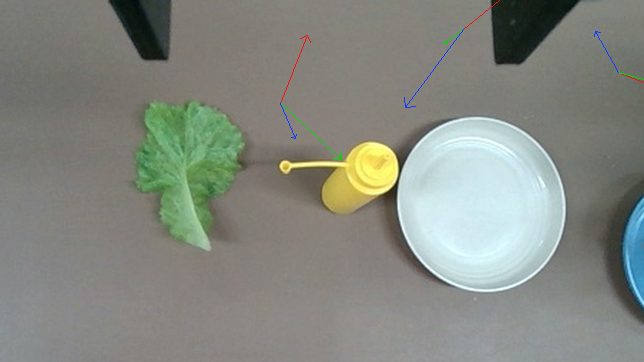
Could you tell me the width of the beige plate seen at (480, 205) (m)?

0.197

